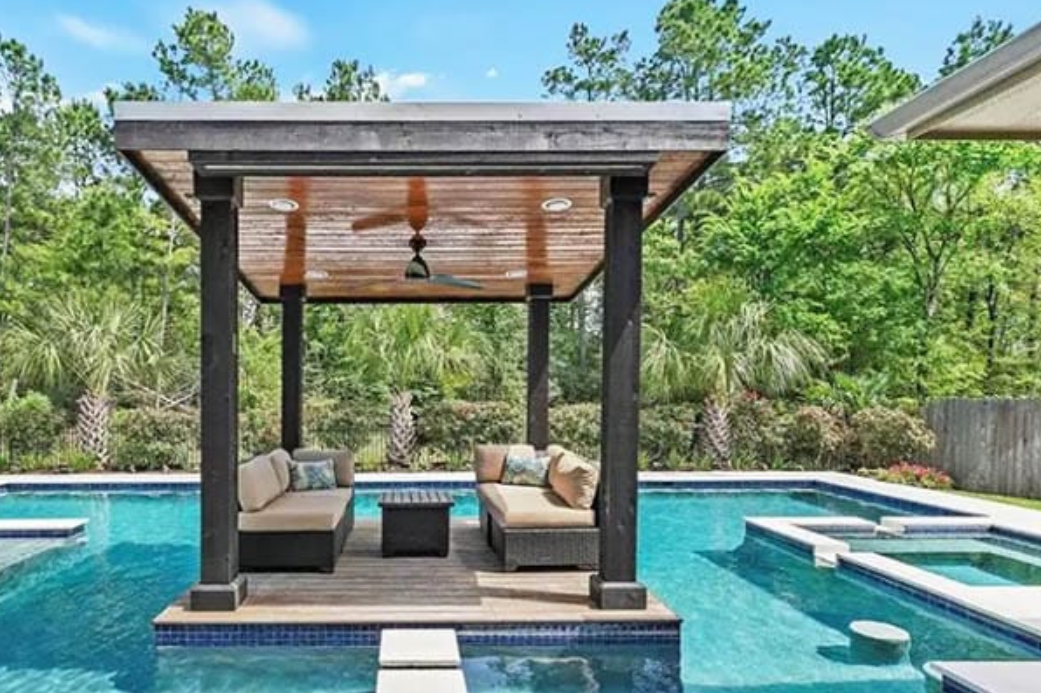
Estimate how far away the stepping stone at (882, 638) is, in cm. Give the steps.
Edges: (846, 633), (911, 643)
Real size ~ 40.9 cm
Size in the image = sqrt((911 - 846)**2 + (643 - 633)**2) = 66 px
Focal length ~ 780 px
Distance = focal length * real size / size in the image = 780 * 40.9 / 66 = 483.4 cm
